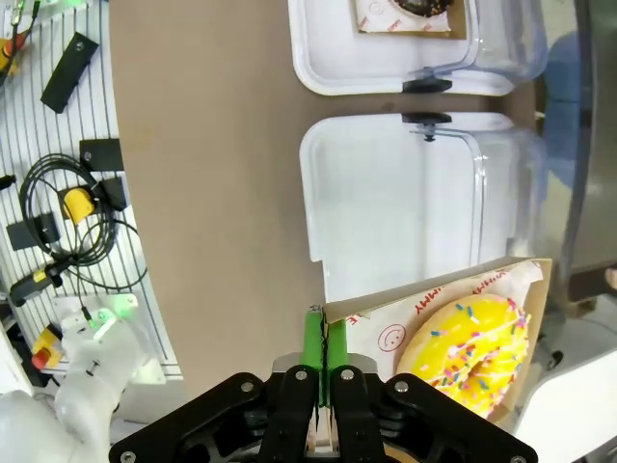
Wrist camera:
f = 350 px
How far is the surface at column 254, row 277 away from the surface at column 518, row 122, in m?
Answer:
0.445 m.
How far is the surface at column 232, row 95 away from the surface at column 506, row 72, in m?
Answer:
0.369 m.
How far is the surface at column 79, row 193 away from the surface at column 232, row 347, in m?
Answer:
0.392 m.
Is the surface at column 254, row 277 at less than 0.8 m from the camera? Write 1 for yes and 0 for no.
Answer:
1
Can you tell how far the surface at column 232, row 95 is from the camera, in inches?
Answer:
15.8 in.
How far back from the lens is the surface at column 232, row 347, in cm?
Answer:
52.5 cm.
